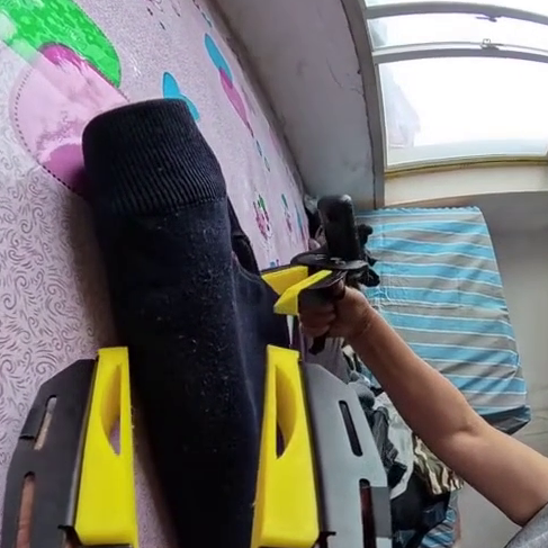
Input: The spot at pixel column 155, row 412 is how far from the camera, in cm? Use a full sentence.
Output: The camera is separated from the spot at pixel column 155, row 412 by 14.5 centimeters.
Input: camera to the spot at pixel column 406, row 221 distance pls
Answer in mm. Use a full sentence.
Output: From the viewpoint of this photo, the spot at pixel column 406, row 221 is 1725 millimeters away.
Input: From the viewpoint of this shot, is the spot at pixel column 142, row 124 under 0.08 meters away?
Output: No.
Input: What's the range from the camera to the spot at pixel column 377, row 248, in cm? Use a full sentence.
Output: Relative to the camera, the spot at pixel column 377, row 248 sits at a depth of 169.4 centimeters.
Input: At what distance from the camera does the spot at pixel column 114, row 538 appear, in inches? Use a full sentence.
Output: The spot at pixel column 114, row 538 appears at a camera distance of 1.7 inches.
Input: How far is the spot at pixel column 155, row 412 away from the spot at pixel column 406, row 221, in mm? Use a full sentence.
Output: The estimated distance from the spot at pixel column 406, row 221 to the spot at pixel column 155, row 412 is 1809 millimeters.
